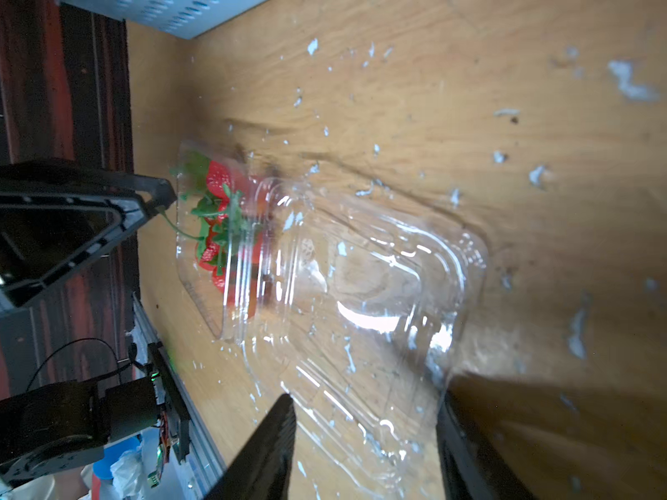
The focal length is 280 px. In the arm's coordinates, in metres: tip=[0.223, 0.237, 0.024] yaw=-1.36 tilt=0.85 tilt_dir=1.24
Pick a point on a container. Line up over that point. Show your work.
Container: at (343, 296)
Spot straight below the gripper: (393, 384)
Gap right in the picture ≈ -0.029 m
Gap up in the picture ≈ 0.029 m
Picture right, in the arm's axes = (cos(yaw), sin(yaw)) = (cos(-1.36), sin(-1.36)) = (0.209, -0.978)
Picture up, in the arm's axes = (-sin(yaw), cos(yaw)) = (0.978, 0.209)
Move = gap right * picture right + gap up * picture up = -0.029 * (0.209, -0.978) + 0.029 * (0.978, 0.209) = (0.022, 0.034) m
Target = tip + move = (0.223, 0.237) + (0.022, 0.034) = (0.245, 0.271) m
Distance to move = sqrt(0.022^2 + 0.034^2) = 0.040 m
Lined up before the move (within 0.02 m)? 0.040 >= 0.02, so no
